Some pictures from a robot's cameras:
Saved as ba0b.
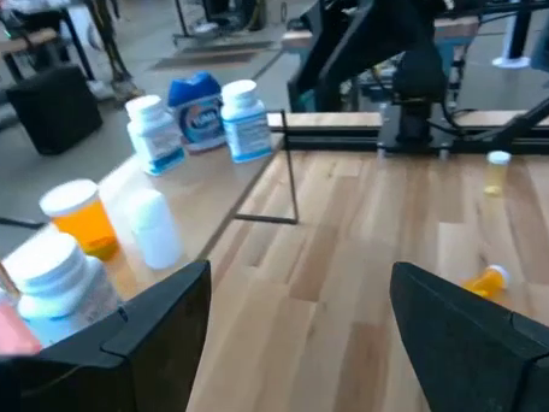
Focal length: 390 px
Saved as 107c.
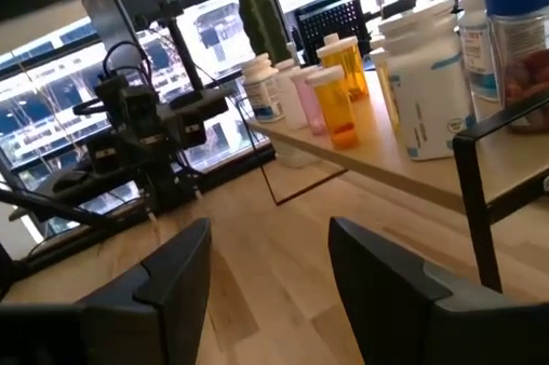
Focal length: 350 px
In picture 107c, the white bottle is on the right.
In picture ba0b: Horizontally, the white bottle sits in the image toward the left.
